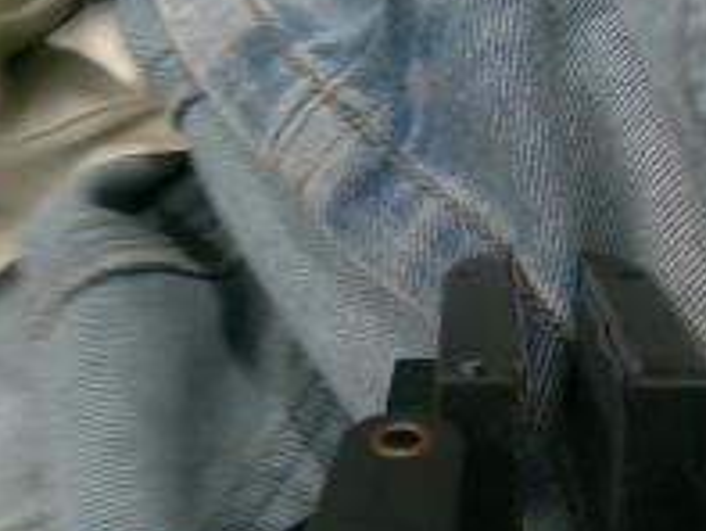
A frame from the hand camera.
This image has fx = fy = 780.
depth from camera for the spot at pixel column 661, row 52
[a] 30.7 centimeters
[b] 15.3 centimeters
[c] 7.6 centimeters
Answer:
b
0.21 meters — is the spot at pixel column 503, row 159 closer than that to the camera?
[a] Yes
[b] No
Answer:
a
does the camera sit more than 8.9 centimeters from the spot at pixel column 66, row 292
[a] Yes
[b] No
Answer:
a
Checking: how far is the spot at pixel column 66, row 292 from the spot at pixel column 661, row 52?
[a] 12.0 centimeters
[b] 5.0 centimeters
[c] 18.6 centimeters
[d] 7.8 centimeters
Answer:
a
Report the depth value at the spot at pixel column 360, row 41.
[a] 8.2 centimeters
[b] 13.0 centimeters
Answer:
b
